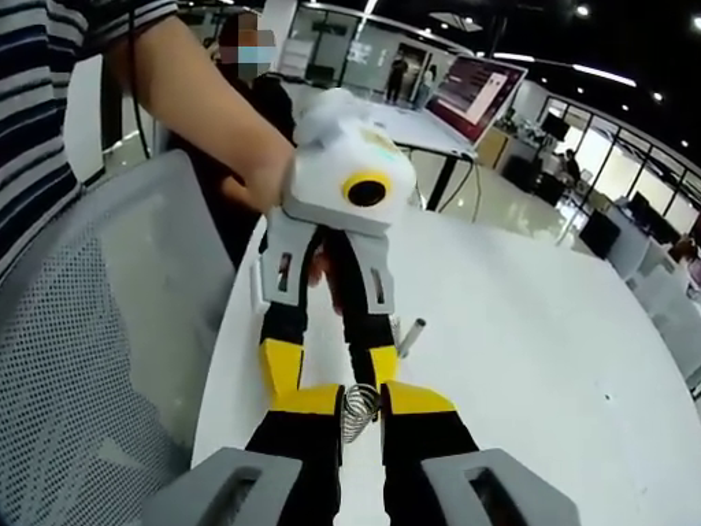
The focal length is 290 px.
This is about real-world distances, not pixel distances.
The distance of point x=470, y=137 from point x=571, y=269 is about 46.9 cm.
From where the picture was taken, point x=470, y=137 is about 58.5 cm away.
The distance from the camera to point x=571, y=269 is 64.7 cm.
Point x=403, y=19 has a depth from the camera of 398.6 cm.
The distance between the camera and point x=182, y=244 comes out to 26.2 cm.
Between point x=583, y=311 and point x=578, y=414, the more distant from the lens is point x=583, y=311.
